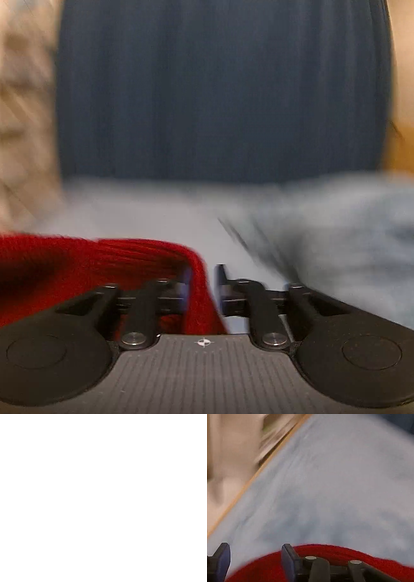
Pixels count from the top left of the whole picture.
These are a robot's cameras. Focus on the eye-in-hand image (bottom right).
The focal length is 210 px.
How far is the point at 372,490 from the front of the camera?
53.2 cm

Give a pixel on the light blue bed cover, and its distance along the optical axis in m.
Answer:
(347, 478), 0.524 m

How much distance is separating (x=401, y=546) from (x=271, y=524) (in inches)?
11.68

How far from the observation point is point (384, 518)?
47.5cm

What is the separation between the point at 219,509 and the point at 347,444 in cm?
60.3

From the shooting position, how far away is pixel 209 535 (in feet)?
1.03

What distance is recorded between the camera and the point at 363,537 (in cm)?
41.4

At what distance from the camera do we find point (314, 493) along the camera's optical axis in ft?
1.47

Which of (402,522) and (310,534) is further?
(402,522)

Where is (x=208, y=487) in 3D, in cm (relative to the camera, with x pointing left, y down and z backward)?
(47.5, -5.3, -89.4)

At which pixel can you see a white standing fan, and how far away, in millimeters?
(232, 423), 813 millimeters

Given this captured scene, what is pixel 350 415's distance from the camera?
0.84m

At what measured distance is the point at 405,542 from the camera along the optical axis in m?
0.45

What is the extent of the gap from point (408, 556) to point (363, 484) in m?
0.21

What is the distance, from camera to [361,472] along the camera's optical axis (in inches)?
22.30

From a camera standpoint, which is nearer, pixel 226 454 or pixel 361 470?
pixel 361 470

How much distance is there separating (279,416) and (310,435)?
44.1 centimetres

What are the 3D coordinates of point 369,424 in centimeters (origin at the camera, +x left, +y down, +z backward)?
(-26.2, -30.5, -83.0)

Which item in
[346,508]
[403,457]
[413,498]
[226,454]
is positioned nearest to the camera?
[346,508]
